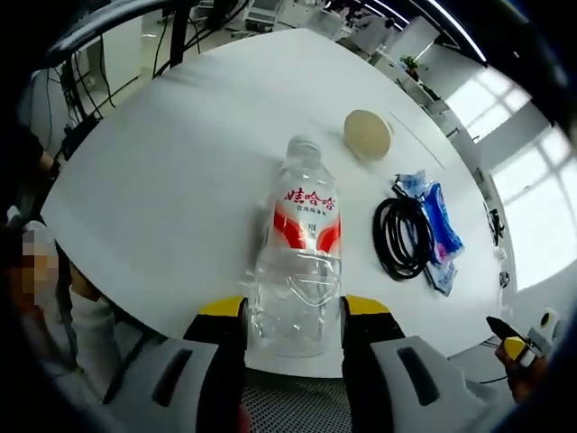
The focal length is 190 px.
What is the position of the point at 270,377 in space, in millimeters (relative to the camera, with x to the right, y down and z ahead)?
(-19, 133, 112)

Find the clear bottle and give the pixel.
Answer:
(298, 253)

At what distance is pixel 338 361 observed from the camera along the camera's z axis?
141 mm

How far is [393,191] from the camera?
26.9 cm

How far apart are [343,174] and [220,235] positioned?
166 mm

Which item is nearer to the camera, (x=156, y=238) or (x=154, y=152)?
(x=156, y=238)

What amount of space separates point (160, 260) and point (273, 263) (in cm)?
9.1

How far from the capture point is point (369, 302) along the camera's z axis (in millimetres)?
91

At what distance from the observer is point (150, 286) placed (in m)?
0.11

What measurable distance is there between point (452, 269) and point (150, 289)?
43.7 cm

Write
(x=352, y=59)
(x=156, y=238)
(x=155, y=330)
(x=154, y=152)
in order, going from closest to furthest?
(x=155, y=330), (x=156, y=238), (x=154, y=152), (x=352, y=59)

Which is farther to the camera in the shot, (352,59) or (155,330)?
(352,59)

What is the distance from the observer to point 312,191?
0.440 ft

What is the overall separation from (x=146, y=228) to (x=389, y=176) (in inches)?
12.93

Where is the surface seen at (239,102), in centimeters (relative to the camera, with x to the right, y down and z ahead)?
(-7.2, -14.8, 21.2)

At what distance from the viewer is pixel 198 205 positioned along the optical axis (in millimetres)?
148

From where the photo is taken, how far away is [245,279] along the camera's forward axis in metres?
0.14

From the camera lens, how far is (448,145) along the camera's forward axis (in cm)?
76.0
